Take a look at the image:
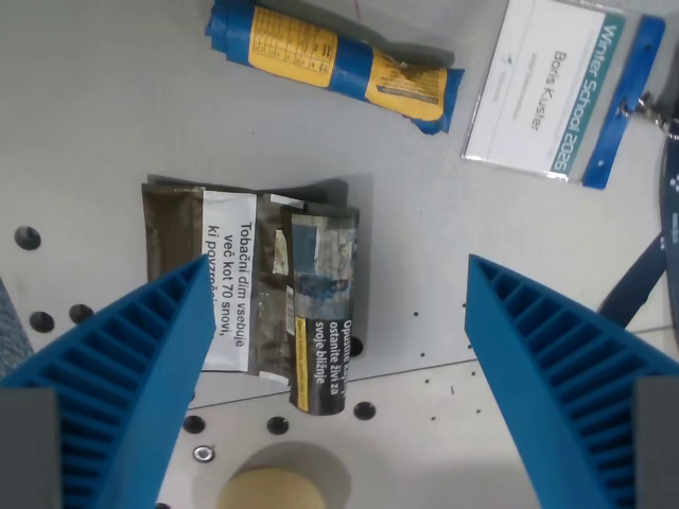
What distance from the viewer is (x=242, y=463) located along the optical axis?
532 millimetres

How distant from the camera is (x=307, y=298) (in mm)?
431

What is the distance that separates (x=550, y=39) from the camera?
39.4 cm

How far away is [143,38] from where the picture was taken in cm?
39.2

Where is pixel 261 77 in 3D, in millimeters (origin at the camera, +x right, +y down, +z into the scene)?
(-51, -115, 403)

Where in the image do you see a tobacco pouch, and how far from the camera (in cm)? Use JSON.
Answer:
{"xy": [256, 302], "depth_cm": 46.7}

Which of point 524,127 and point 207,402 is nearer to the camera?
point 524,127

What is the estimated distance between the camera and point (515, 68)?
401mm

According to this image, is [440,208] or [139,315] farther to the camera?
[440,208]

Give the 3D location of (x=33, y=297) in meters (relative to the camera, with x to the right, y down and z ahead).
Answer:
(-0.223, 0.026, 0.466)

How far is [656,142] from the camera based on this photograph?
0.422 m

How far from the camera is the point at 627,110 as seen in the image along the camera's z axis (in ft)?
1.344

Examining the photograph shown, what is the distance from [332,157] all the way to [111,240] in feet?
0.540

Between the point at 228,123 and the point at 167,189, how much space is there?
0.204 ft

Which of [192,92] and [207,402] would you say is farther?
[207,402]

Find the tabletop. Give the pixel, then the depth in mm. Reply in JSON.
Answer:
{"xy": [96, 118], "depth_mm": 412}

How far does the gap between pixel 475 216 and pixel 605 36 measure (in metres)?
0.135

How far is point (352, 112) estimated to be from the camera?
0.412 m

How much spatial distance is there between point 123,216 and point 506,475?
1.210ft
